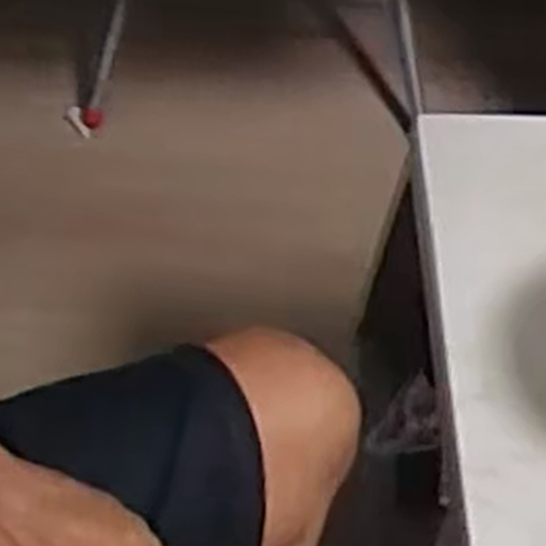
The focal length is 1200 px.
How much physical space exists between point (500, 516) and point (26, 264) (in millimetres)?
639

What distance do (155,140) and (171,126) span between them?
0.91 inches

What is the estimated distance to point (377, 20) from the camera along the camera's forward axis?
127.7 centimetres

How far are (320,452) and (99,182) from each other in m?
0.60

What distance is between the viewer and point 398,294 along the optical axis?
1.06 m

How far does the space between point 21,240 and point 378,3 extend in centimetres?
44.5

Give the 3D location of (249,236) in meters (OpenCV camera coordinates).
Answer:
(-0.023, -0.037, 1.225)

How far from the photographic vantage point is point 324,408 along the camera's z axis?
712mm

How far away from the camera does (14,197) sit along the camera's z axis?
4.032 ft

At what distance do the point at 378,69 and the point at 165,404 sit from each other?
702 mm

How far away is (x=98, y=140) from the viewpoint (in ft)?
4.11

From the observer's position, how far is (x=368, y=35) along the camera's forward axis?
127.9 cm

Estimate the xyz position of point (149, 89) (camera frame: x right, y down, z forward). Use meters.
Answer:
(-0.130, -0.193, 1.279)

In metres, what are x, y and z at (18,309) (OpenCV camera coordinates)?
(-0.234, 0.034, 1.116)

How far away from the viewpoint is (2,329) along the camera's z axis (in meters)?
1.11

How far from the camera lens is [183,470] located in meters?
0.64

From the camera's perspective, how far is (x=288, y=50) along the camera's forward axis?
51.38 inches

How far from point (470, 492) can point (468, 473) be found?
0.035ft
